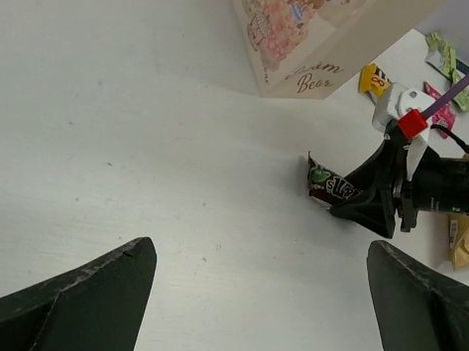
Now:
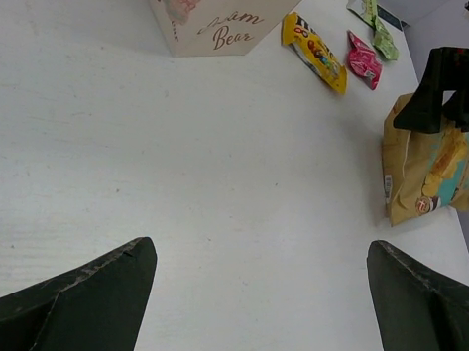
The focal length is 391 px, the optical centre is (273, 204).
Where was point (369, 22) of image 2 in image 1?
[446, 74]
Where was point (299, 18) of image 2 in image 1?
[377, 69]
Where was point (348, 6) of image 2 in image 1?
[426, 59]
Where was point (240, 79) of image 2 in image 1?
[317, 120]
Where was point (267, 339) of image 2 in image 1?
out of view
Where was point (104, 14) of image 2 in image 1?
[211, 60]
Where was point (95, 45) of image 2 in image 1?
[201, 84]
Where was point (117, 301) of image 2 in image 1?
on the gripper
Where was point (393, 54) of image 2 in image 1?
[468, 105]
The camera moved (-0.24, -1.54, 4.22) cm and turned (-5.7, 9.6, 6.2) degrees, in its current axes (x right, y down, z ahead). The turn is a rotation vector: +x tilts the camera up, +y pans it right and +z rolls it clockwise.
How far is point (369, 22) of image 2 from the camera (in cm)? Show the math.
In image 1: (446, 74)
Lens distortion: small
Without the rotation = (446, 74) rotated by (5.7, -9.6, -6.2) degrees = (361, 23)
Disparity in x = 361 − 369 = -8 px, too small to triangulate
Depth ≈ 74.7 cm
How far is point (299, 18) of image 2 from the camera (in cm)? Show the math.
In image 1: (377, 69)
Lens distortion: small
Without the rotation = (377, 69) rotated by (5.7, -9.6, -6.2) degrees = (295, 21)
Disparity in x = 295 − 299 = -4 px, too small to triangulate
Depth ≈ 55.4 cm
